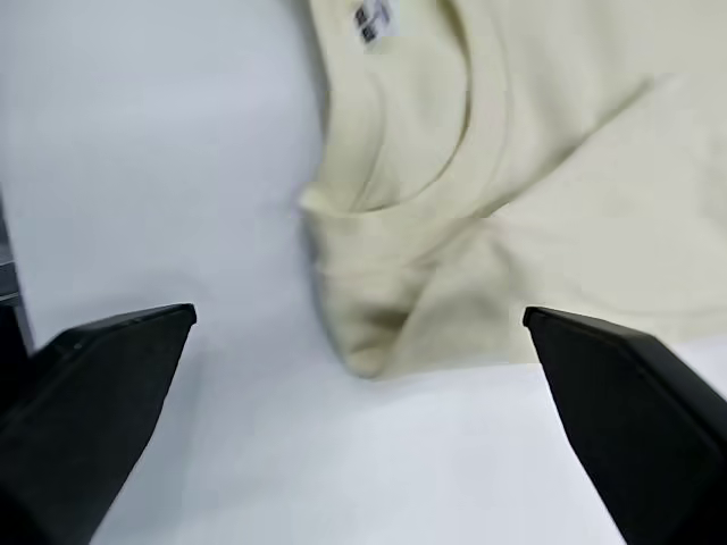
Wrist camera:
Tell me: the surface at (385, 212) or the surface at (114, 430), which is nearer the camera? The surface at (114, 430).
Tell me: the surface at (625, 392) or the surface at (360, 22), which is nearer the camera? The surface at (625, 392).
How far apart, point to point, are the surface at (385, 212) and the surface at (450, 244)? About 0.027 m.
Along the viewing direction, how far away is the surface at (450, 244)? About 0.125 m.
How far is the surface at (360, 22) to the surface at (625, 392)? About 0.142 m.
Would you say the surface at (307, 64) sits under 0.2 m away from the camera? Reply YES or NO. YES.
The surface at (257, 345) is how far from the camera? About 0.113 m.
